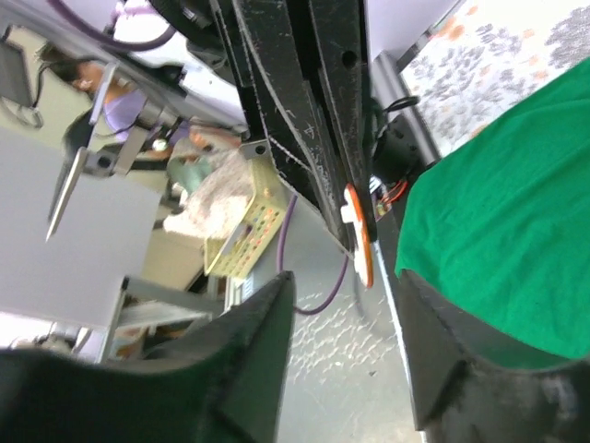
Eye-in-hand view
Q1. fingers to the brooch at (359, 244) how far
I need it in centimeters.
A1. Roughly 2.1 centimeters.

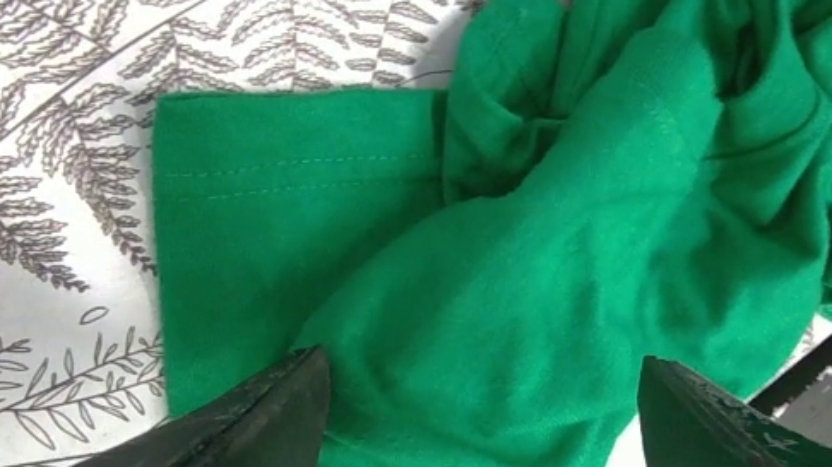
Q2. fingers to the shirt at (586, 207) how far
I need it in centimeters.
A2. Roughly 4.5 centimeters.

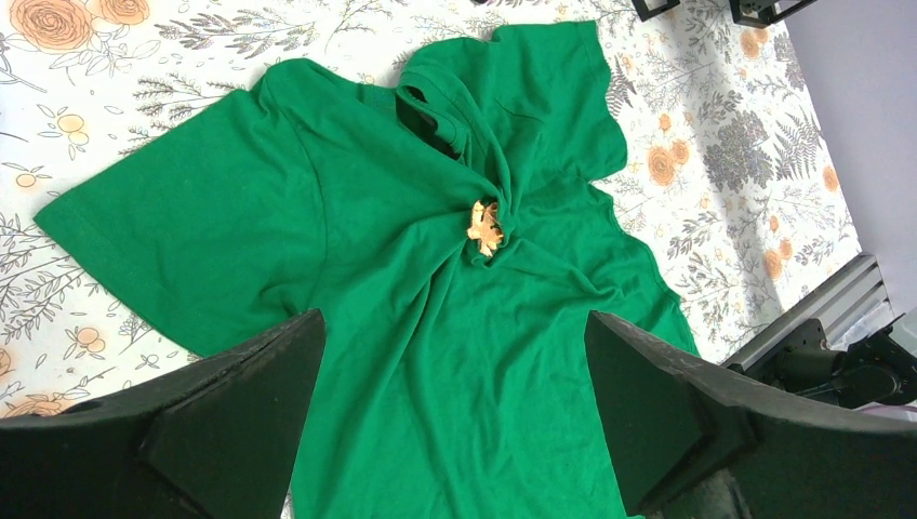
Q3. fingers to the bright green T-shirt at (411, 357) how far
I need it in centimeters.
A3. Roughly 21.0 centimeters.

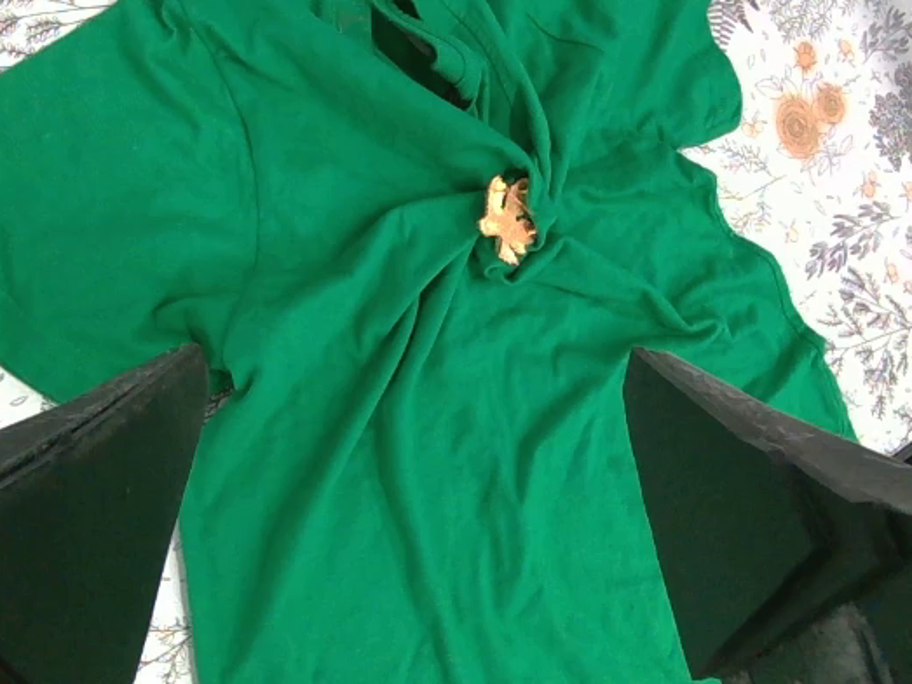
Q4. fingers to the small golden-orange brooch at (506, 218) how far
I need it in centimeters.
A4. Roughly 23.2 centimeters.

